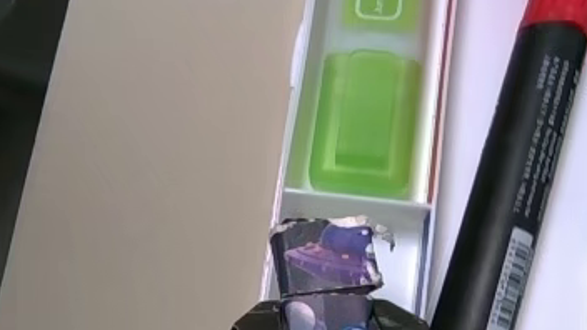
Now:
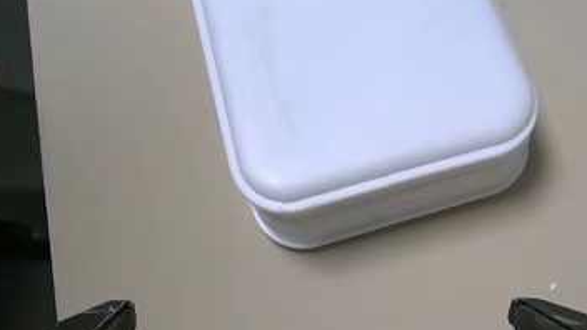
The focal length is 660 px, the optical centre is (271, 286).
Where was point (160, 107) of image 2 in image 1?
[185, 180]
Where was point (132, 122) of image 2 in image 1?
[144, 184]
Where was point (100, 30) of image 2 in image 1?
[154, 33]
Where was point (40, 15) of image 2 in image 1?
out of view
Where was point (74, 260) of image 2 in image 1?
out of view
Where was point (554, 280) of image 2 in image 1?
out of view
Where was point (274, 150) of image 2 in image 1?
out of view
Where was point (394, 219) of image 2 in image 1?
out of view
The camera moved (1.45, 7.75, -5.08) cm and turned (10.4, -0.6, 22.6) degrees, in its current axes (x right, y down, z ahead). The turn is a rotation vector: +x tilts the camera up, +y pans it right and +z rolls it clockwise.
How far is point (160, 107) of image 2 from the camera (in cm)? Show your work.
Same point in image 1: (185, 180)
Lens distortion: small
Corrected for the turn = (185, 180) rotated by (-10.4, 0.6, -22.6) degrees = (182, 337)
Shift in y = 337 - 107 = 230 px
Pixels from centre = 337 - 286 = 51 px
Depth = (focal length * move down - pixels from centre * move ahead) / shift = (660 * 7.75 - 51 * (-5.08)) / 230 = (5115 - (-259.08)) / 230 = 5374.08 / 230 = 23.4 cm
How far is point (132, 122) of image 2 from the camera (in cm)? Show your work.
Same point in image 1: (144, 184)
Lens distortion: small
Corrected for the turn = (144, 184) rotated by (-10.4, 0.6, -22.6) degrees = (146, 356)
Shift in y = 356 - 122 = 234 px
Pixels from centre = 356 - 286 = 70 px
Depth = (focal length * move down - pixels from centre * move ahead) / shift = (660 * 7.75 - 70 * (-5.08)) / 234 = (5115 - (-355.6)) / 234 = 5470.6 / 234 = 23.4 cm
